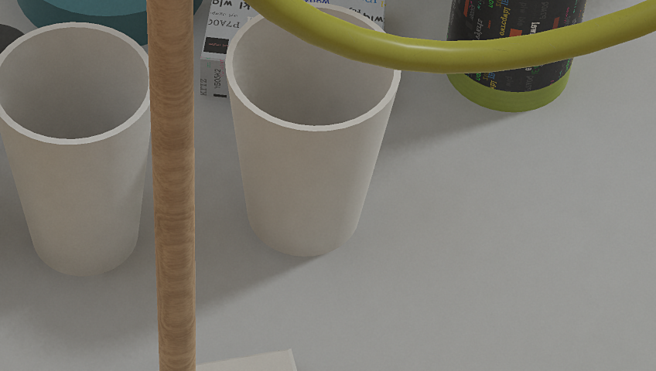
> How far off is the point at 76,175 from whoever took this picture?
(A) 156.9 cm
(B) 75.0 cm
B
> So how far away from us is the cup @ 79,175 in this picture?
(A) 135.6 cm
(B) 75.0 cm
B
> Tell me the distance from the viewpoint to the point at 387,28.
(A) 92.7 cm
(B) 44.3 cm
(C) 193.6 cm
A
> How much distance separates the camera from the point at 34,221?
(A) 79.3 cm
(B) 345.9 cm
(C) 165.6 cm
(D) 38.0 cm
A
